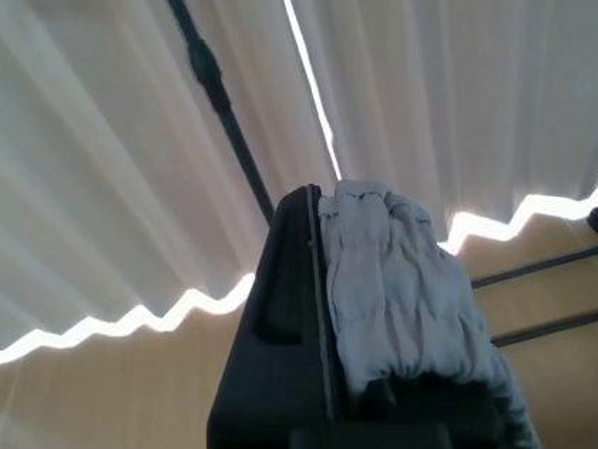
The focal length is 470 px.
How far off is the surface at 66,291 from whoever took this picture, in metres? Round it. Just the number.
1.32
How far off is the surface at 61,217 from whoever took this picture, in metres? Round it. Just the number.
1.11
How far off is the surface at 151,6 from whoever took this picture, in metres? Round it. Just the number.
0.78
How far off is the surface at 565,100 from whoever took this picture, in metres? Round it. Just the number.
1.06
How far off is the surface at 573,422 from whoever took this picture, in metres? Round it. Just the number.
0.98
